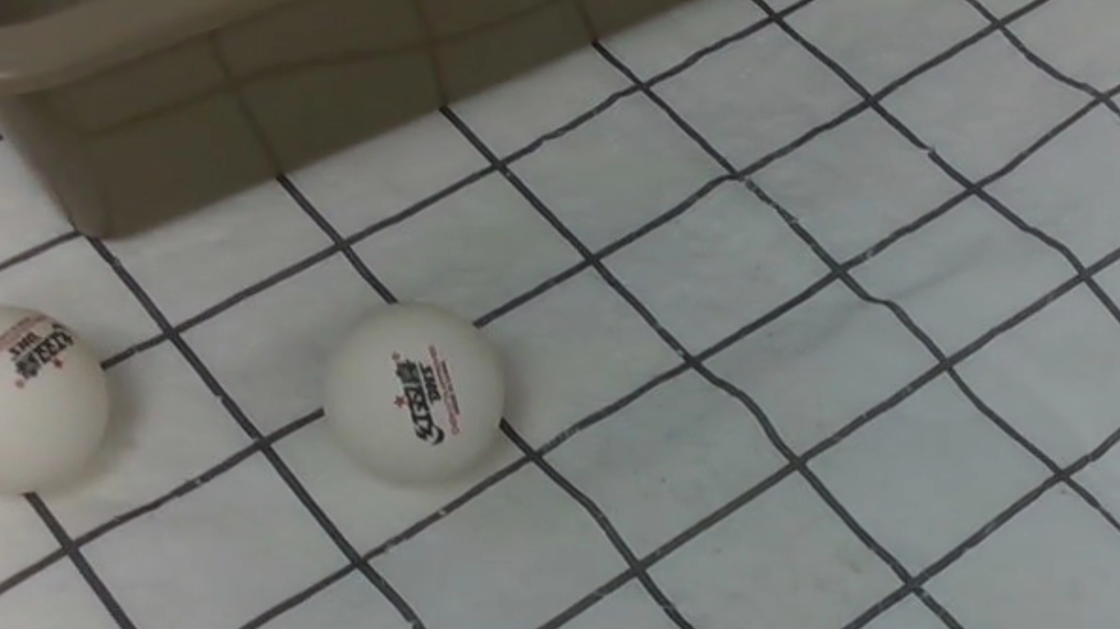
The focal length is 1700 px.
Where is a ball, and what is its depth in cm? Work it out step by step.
Location: (8, 381)
Edges: (12, 307), (12, 494)
Size in pixels = 494 - 307 = 187 px
Real size ≈ 4.0 cm
Depth = focal length * real size / size in pixels = 1700 * 4.0 / 187 = 36.4 cm
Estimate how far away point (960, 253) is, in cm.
43.7
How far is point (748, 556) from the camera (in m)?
0.38
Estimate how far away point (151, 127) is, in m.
0.38
